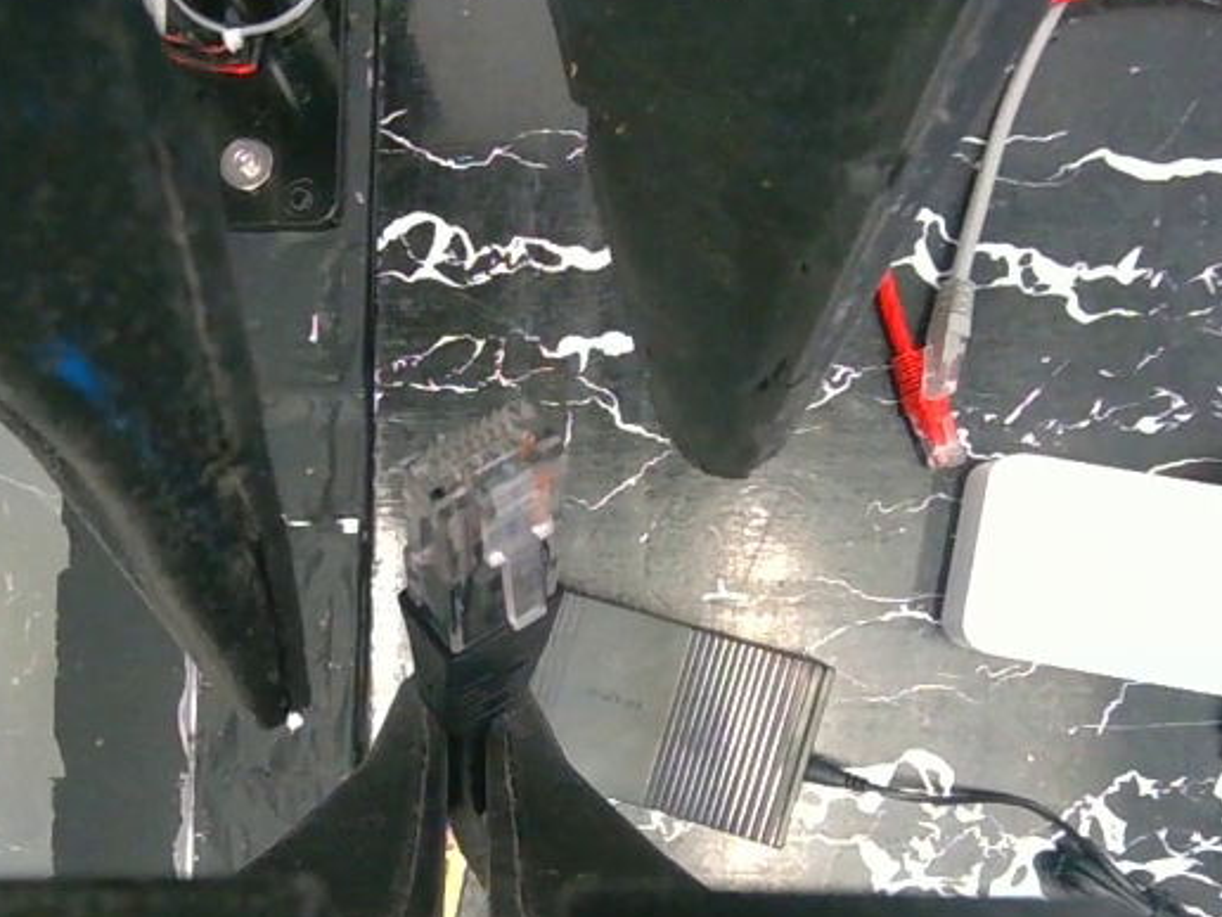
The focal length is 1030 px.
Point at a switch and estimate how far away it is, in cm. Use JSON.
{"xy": [683, 738], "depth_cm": 35.6}
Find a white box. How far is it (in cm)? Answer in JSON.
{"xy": [1121, 579], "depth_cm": 34.7}
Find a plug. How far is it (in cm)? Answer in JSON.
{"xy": [479, 536], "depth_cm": 8.3}
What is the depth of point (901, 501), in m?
0.37
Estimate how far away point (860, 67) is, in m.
0.07
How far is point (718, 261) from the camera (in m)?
0.09
